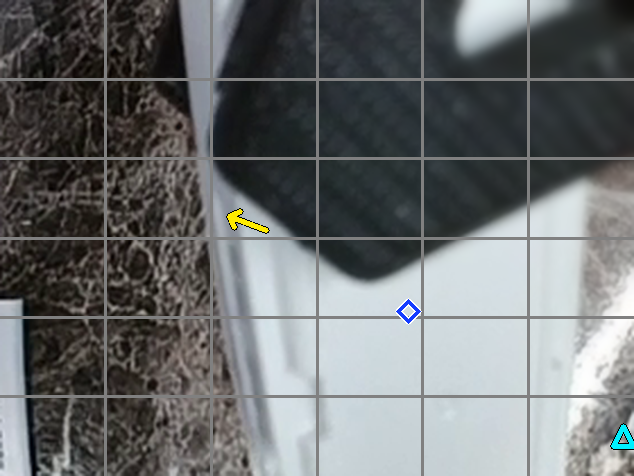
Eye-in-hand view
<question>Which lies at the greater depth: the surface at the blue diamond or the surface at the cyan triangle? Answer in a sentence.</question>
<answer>The surface at the cyan triangle is further away.</answer>
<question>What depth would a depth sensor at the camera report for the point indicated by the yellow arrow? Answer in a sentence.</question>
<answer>The camera is 0.054 meters from the point indicated by the yellow arrow.</answer>
